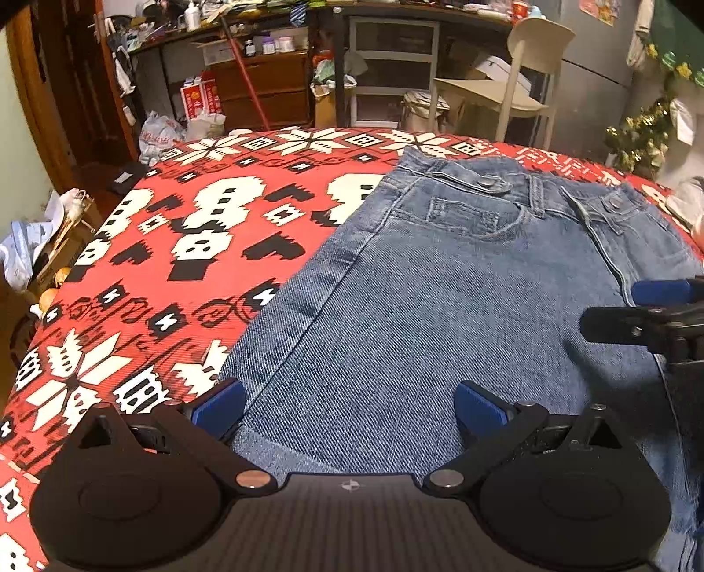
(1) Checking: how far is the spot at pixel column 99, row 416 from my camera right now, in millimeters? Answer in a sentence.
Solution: The range from the camera to the spot at pixel column 99, row 416 is 72 millimeters.
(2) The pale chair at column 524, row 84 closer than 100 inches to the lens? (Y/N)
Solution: Y
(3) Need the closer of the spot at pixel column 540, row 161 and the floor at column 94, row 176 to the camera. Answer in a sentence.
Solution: Comparing the spot at pixel column 540, row 161 with the floor at column 94, row 176, the nearer to the camera is the spot at pixel column 540, row 161.
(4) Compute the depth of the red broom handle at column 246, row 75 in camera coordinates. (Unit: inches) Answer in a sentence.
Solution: The red broom handle at column 246, row 75 sits 46.1 inches from the camera.
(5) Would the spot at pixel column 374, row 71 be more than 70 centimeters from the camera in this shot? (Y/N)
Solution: Y
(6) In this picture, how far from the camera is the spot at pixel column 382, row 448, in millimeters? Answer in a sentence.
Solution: The range from the camera to the spot at pixel column 382, row 448 is 134 millimeters.
